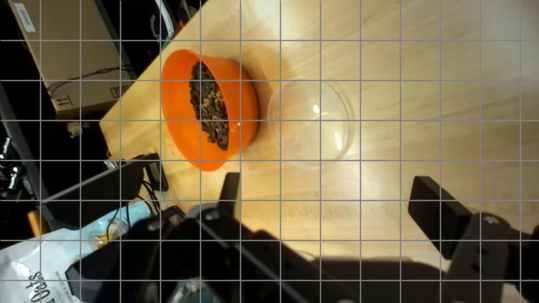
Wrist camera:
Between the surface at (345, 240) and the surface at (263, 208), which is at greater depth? surface at (263, 208)
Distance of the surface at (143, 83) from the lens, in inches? 17.9
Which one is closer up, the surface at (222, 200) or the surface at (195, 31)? surface at (222, 200)
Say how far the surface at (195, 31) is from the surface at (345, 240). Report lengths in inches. 10.2
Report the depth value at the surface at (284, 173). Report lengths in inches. 11.9
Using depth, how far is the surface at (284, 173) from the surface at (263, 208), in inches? 2.6
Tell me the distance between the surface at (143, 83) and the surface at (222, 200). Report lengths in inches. 15.3
